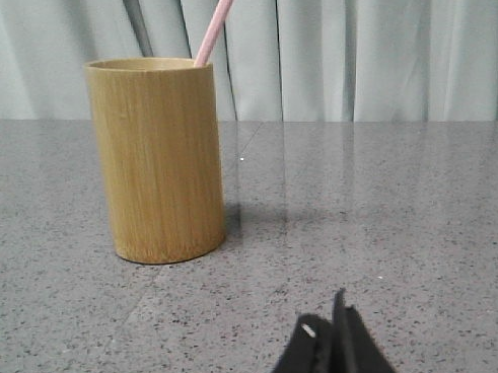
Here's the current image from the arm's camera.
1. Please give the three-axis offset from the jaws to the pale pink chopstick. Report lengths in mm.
80 mm to the left, 55 mm up, 241 mm forward
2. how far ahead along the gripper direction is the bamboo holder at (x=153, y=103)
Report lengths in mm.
about 210 mm
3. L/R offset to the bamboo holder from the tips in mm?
106 mm to the left
